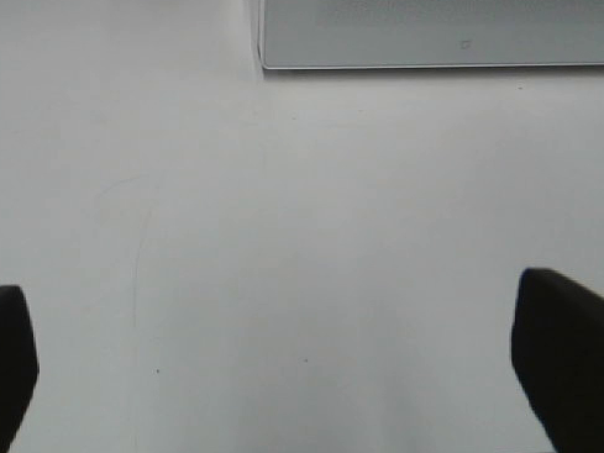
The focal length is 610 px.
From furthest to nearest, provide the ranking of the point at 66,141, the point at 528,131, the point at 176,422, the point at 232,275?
the point at 528,131 → the point at 66,141 → the point at 232,275 → the point at 176,422

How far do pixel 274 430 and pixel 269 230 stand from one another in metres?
0.139

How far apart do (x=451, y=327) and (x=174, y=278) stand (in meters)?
0.186

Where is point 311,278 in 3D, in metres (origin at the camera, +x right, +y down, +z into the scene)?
(0.007, 0.035, 0.422)

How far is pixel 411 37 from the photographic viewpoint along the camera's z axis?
506mm

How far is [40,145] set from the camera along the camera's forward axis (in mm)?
470

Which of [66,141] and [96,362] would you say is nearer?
[96,362]

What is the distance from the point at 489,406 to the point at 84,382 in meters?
0.243

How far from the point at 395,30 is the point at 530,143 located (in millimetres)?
146

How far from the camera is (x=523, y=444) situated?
14.68 inches

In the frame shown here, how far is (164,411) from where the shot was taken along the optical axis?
36.4 cm

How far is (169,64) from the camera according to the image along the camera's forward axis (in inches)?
21.10

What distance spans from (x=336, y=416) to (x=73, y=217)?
8.96 inches

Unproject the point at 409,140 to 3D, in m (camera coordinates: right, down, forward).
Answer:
(0.089, -0.072, 0.504)

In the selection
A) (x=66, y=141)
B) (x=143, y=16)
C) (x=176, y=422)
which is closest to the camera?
(x=176, y=422)

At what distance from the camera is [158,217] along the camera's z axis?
1.445 feet

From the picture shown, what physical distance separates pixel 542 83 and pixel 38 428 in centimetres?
48.7

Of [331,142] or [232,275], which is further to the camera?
[331,142]

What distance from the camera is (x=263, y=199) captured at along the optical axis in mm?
458

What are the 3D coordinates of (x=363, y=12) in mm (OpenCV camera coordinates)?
(49, -170, 477)

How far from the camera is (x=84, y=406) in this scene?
36.2 centimetres

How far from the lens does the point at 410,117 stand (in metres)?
0.519

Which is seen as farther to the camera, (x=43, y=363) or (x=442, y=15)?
(x=442, y=15)
